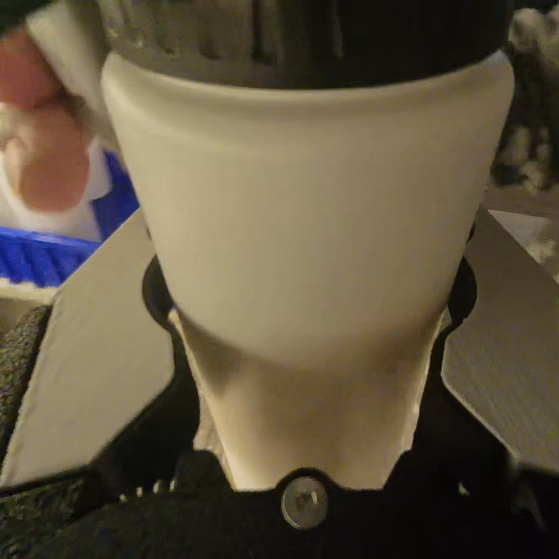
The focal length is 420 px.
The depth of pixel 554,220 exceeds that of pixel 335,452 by 160 millimeters.
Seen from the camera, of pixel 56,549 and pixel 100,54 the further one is pixel 100,54.
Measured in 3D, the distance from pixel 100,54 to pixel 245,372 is 71 millimeters.
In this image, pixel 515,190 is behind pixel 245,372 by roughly 276 millimeters.
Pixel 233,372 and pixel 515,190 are 378 millimeters apart.
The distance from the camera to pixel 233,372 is 96 millimeters.
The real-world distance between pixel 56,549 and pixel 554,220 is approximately 319 millimeters.
